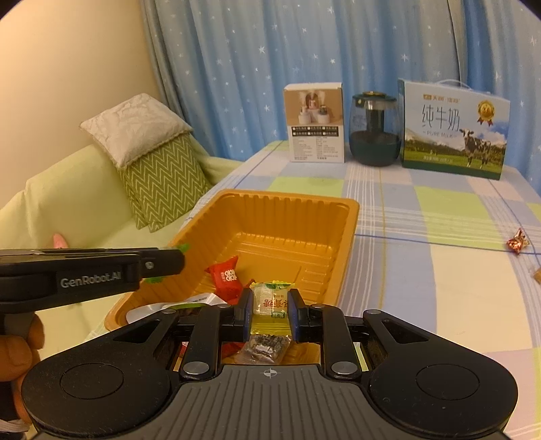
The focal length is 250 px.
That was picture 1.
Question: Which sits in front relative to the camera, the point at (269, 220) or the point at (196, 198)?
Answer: the point at (269, 220)

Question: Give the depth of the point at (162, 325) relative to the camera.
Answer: 7.7 cm

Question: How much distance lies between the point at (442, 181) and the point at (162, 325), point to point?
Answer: 56.6 cm

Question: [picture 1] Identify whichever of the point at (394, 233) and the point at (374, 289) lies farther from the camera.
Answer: the point at (394, 233)

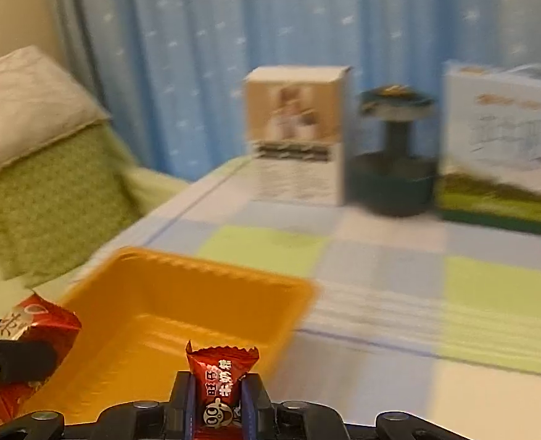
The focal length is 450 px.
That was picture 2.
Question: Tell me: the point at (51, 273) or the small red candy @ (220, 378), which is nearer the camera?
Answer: the small red candy @ (220, 378)

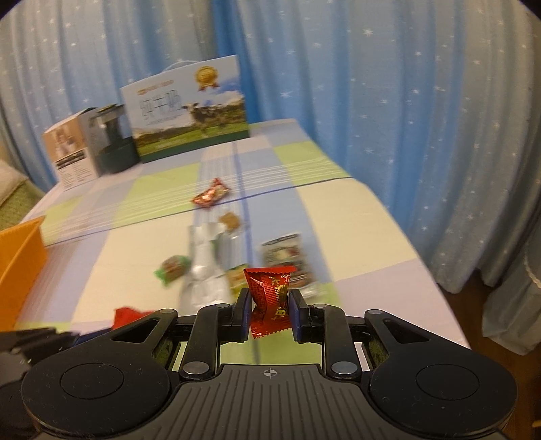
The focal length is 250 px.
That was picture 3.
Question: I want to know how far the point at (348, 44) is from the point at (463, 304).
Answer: 117.2 cm

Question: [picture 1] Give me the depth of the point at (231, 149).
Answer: 128.9 cm

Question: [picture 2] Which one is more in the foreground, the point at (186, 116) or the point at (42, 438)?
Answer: the point at (42, 438)

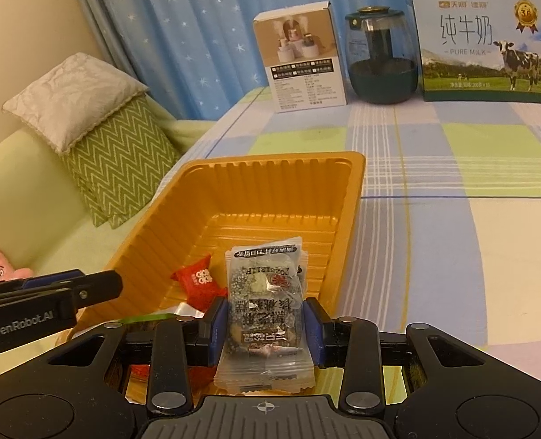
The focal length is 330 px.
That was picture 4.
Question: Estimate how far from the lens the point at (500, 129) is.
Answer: 39.1 cm

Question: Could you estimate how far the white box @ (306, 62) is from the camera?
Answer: 52.4 cm

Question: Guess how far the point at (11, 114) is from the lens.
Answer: 96.5 cm

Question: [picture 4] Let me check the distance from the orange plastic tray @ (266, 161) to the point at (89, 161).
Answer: 91.4 cm

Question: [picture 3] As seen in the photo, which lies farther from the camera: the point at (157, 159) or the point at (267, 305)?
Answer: the point at (157, 159)

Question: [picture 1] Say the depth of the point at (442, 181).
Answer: 44.5 cm

